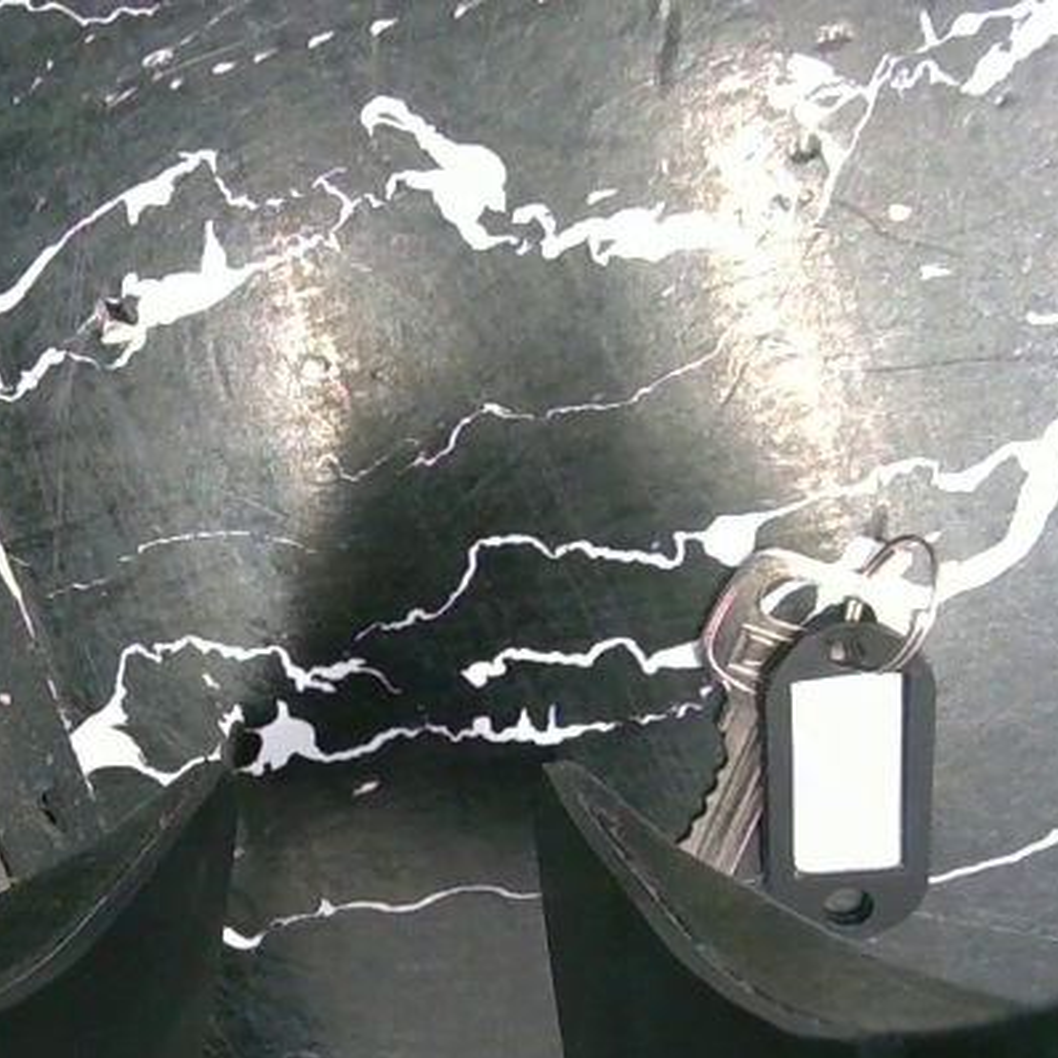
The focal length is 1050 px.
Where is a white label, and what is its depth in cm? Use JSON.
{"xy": [846, 719], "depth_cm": 13.9}
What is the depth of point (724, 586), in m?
0.140
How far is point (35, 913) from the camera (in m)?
0.089
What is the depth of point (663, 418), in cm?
13.5
